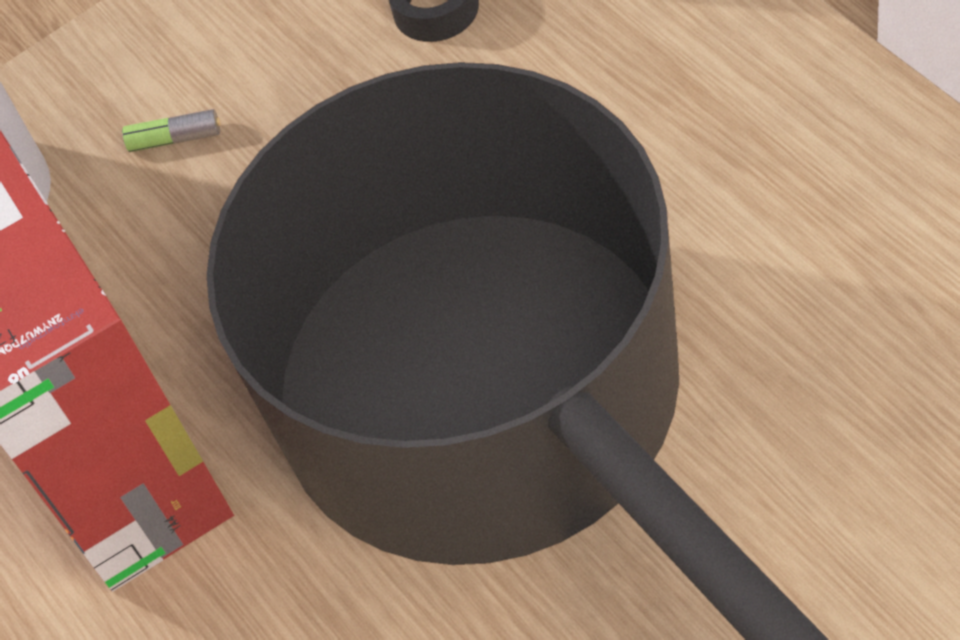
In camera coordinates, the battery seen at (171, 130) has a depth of 99.4 cm.
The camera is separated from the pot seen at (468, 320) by 90.9 cm.
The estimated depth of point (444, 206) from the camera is 93.4 cm.
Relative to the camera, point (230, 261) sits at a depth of 83.4 cm.
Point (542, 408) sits 74.6 cm from the camera.
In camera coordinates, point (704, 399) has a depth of 86.9 cm.
